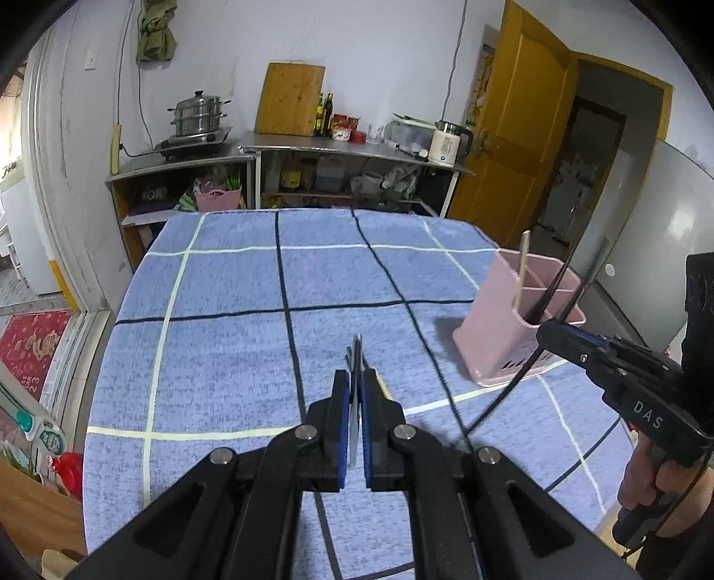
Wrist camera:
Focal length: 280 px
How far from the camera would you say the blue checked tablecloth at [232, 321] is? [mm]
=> 314
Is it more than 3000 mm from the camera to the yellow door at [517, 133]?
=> Nope
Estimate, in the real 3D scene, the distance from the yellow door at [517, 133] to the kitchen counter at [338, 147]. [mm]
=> 1132
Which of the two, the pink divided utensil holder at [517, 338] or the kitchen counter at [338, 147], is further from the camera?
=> kitchen counter
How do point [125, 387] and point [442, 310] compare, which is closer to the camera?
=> point [125, 387]
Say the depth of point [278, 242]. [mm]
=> 461
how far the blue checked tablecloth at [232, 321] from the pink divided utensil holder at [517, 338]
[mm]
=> 328
